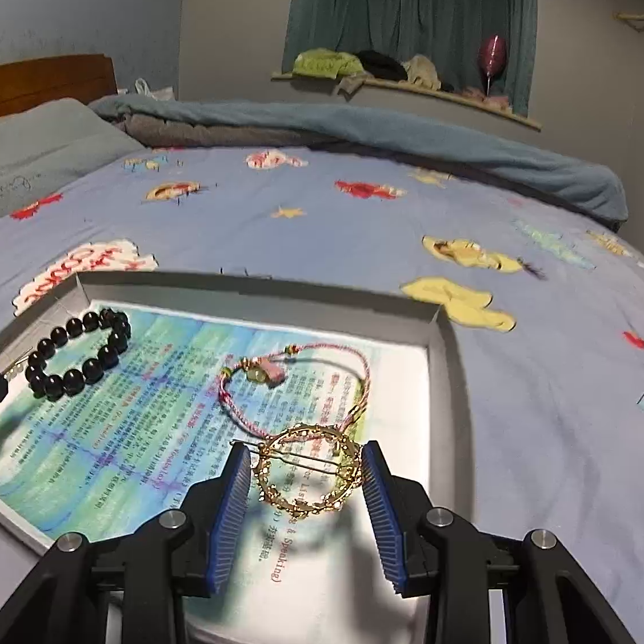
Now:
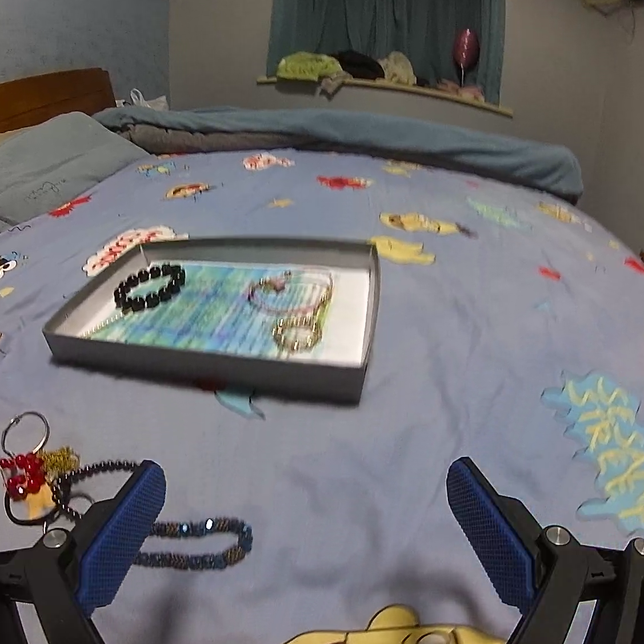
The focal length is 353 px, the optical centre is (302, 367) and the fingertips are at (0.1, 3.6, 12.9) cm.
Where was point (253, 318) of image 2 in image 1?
[223, 445]
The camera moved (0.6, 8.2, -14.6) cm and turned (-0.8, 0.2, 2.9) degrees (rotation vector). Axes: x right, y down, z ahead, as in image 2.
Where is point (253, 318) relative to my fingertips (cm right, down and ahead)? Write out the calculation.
Same point in image 1: (223, 445)
Lens distortion: small
Corrected for the turn = (223, 445) rotated by (0.8, -0.2, -2.9) degrees = (226, 444)
Shift in y = 444 - 318 = 126 px
Pixels from centre = 444 - 367 = 77 px
Depth = (focal length · move down - pixels from centre · move ahead) / shift = (353 · 8.2 - 77 · (-14.6)) / 126 = (2894.6 - (-1124.2)) / 126 = 4018.8 / 126 = 31.9 cm
Right of the camera = (x - centre x) · depth / focal length = (253 - 302) · 31.9 / 353 = -4.4 cm
Down from the camera = (y - centre y) · depth / focal length = (318 - 367) · 31.9 / 353 = -4.4 cm
Offset = (right, down, depth) - fingertips = (-4.4, -4.4, 31.9) - (0.1, 3.6, 12.9) = (-4.5, -8.0, 19.0) cm
Would closing now pinch that exact spot? no
